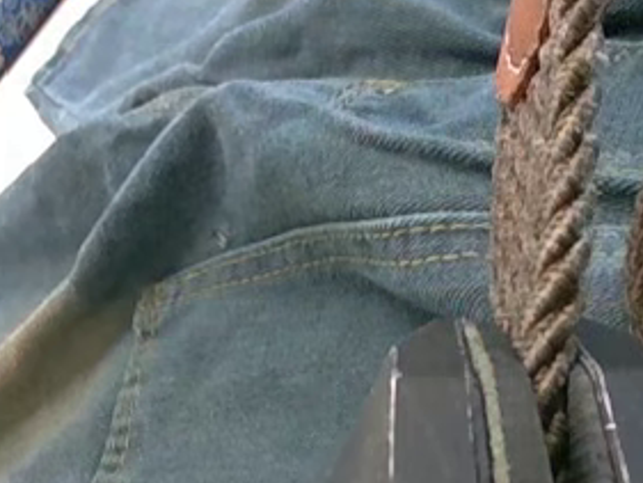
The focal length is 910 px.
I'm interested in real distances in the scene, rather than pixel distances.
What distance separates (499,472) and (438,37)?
19.7 cm

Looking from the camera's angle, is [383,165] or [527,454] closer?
[527,454]

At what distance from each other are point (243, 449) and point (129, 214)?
8.8cm

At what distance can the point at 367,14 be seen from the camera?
271 mm

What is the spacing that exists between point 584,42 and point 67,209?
0.928 feet

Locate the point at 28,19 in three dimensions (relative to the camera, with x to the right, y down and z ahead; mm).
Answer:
(-174, -132, 583)

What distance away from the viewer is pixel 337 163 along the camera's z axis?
0.221 meters

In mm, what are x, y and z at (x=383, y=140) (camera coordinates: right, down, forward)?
(15, -23, 214)

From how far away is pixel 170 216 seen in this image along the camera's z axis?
0.272m

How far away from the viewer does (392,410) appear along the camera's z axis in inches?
2.73

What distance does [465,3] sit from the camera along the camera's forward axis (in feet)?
0.815

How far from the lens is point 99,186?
33.1cm

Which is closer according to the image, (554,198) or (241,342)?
(554,198)

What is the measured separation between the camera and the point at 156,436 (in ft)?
0.816

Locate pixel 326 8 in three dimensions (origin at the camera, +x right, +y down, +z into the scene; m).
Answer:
(0.002, -0.071, 0.286)

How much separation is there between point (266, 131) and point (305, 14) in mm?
66

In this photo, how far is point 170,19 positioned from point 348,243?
0.794 feet

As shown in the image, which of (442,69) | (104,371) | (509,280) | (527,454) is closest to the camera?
(527,454)

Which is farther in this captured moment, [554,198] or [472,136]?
[472,136]

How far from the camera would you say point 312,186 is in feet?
0.741

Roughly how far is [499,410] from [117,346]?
23.0cm

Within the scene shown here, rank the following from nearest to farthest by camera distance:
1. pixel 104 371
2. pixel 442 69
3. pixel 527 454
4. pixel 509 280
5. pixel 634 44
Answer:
pixel 527 454 → pixel 509 280 → pixel 634 44 → pixel 442 69 → pixel 104 371

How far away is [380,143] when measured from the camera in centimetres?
21.4
